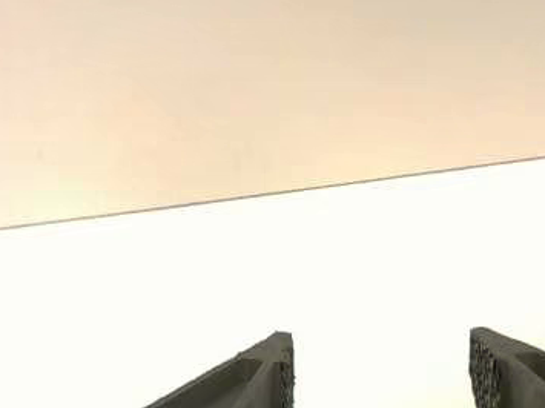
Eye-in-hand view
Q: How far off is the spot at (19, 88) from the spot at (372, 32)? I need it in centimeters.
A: 24.8 centimeters.
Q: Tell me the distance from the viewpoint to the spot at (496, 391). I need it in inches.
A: 4.7 inches.
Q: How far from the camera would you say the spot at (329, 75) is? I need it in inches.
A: 19.5 inches.
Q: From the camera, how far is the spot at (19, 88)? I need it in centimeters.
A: 48.1 centimeters.
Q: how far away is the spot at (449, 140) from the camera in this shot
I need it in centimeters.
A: 54.6 centimeters.
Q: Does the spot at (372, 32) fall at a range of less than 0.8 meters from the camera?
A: Yes.
